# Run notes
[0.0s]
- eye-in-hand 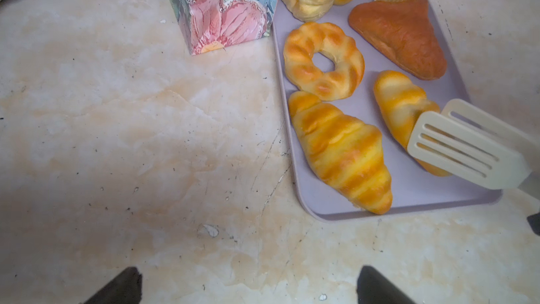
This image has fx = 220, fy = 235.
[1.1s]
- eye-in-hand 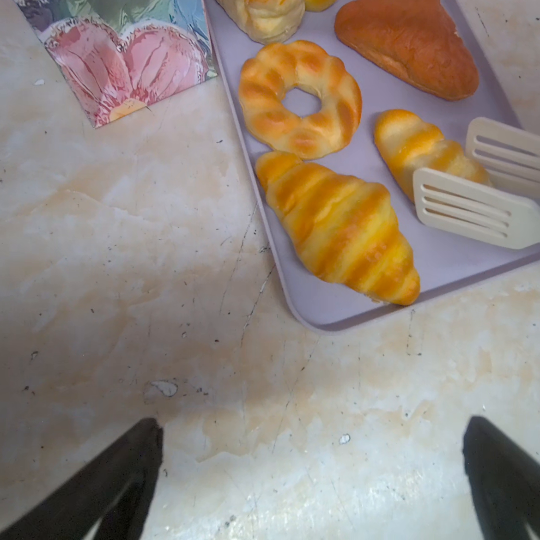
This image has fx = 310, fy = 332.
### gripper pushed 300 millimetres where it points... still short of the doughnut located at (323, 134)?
Nope.

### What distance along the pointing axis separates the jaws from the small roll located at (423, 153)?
200 millimetres forward.

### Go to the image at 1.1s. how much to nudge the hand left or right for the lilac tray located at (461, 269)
Probably 129 millimetres right.

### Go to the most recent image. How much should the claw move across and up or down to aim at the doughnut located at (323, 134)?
Roughly 12 millimetres right and 59 millimetres up.

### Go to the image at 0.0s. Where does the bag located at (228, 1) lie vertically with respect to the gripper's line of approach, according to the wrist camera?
Moving 115 millimetres up aligns it.

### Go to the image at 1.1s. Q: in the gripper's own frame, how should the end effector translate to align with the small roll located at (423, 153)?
Go 94 millimetres right and 46 millimetres up.

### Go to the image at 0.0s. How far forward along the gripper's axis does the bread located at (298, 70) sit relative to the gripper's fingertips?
Around 215 millimetres forward.

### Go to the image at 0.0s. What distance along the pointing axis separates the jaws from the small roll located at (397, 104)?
Estimated 187 millimetres.

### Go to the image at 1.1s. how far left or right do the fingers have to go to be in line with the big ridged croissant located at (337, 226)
Estimate: 19 millimetres right.

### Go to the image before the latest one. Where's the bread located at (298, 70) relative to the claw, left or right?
Right, that's it.

